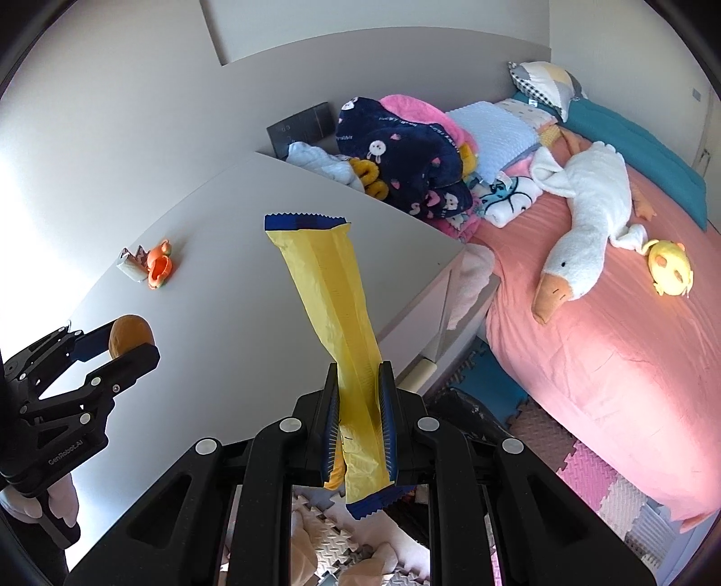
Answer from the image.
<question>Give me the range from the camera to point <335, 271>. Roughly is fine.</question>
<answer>about 10 cm</answer>
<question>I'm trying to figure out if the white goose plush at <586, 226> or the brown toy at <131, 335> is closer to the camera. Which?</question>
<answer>the brown toy</answer>
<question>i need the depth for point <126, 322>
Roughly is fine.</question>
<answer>about 13 cm</answer>
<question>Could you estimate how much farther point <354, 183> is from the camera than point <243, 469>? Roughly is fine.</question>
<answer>about 38 cm</answer>
